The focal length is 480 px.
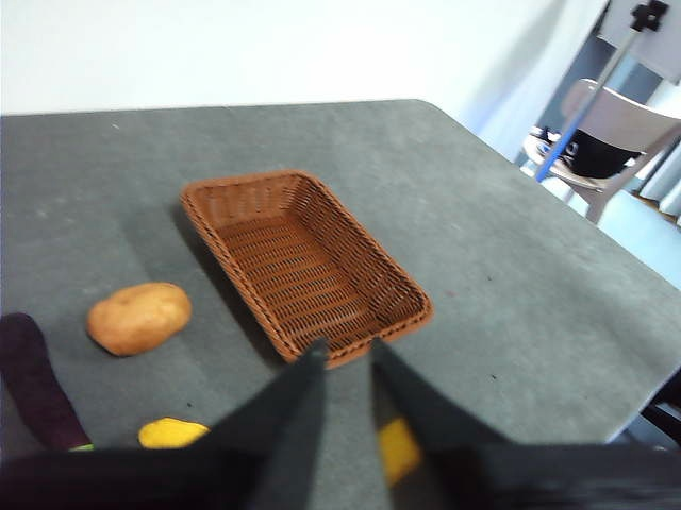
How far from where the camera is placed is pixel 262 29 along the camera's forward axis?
0.830 meters

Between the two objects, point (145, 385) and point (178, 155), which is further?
point (178, 155)

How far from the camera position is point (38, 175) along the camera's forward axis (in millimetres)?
612

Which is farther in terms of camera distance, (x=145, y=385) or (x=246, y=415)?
(x=145, y=385)

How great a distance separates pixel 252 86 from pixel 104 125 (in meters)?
0.278

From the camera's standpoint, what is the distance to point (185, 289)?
0.544m

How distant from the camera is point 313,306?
57.2 centimetres

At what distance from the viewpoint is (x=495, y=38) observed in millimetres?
1216

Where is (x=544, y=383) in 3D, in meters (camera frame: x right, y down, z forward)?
(0.241, 0.157, 0.598)

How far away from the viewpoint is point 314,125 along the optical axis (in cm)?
93.5

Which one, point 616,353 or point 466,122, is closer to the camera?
point 616,353

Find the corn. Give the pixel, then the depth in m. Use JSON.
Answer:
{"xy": [169, 432], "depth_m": 0.389}

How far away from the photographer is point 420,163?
945 mm

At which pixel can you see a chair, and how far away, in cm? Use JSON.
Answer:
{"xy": [624, 133], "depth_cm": 163.5}

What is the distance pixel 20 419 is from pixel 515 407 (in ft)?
1.600

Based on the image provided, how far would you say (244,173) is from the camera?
2.448 feet

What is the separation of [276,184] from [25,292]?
1.026 feet

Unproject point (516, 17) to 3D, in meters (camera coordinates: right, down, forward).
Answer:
(0.417, -0.594, 1.207)

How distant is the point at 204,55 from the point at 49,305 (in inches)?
19.73

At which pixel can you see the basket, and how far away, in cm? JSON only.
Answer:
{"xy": [298, 266], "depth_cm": 61.7}
